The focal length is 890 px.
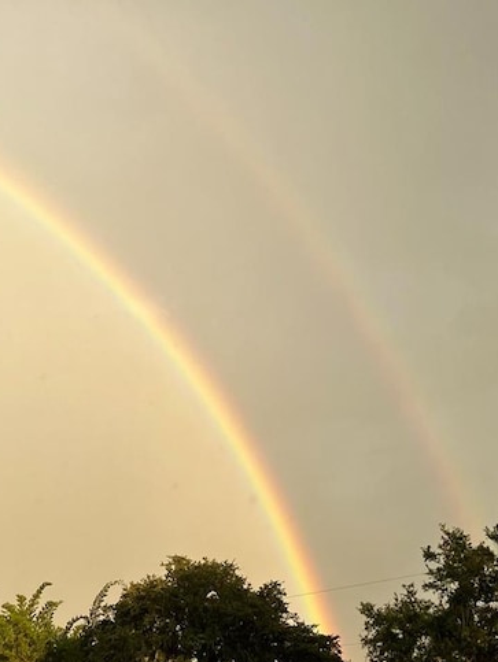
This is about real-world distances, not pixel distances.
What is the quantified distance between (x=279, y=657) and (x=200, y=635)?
195 inches

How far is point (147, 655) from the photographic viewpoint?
1702 inches

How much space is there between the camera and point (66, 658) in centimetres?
4238

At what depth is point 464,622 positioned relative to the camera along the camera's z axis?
125 feet

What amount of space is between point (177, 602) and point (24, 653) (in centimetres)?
824

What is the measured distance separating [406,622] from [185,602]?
1198 cm

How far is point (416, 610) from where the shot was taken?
38.8 meters

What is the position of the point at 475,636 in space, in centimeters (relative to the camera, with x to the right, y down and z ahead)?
(960, 1294, 3754)

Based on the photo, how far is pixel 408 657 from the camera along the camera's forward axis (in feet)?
126

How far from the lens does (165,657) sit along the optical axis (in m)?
44.0

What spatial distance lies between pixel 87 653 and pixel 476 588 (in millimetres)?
18858

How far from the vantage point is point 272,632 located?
4561 centimetres

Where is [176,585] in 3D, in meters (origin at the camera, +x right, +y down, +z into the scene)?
(-3.71, 13.16, 46.44)

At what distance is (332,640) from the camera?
48120 mm

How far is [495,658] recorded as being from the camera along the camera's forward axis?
39054 mm

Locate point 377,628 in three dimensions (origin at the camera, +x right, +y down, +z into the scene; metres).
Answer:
(5.72, 13.15, 39.38)
